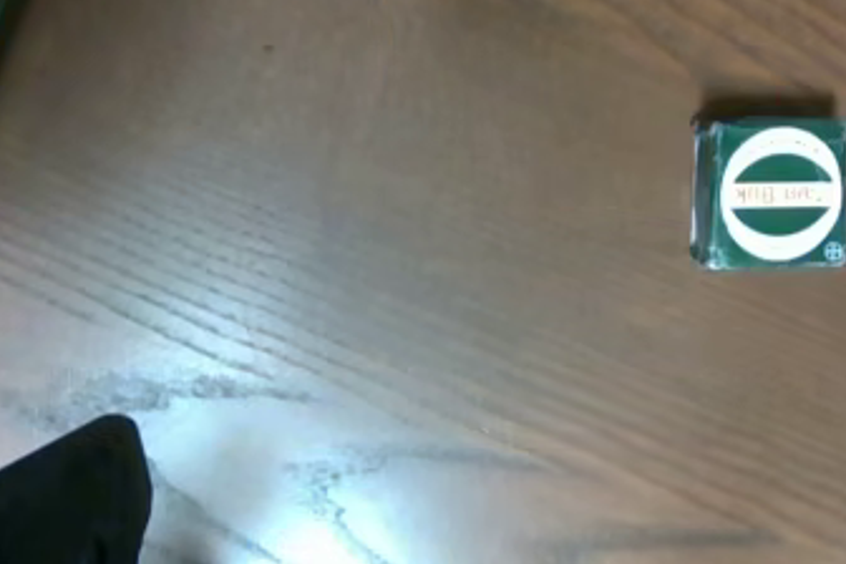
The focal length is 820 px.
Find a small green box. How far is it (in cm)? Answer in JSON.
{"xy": [771, 162], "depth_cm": 34.2}
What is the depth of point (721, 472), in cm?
37.5
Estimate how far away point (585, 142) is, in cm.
35.4
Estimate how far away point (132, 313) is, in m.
0.326
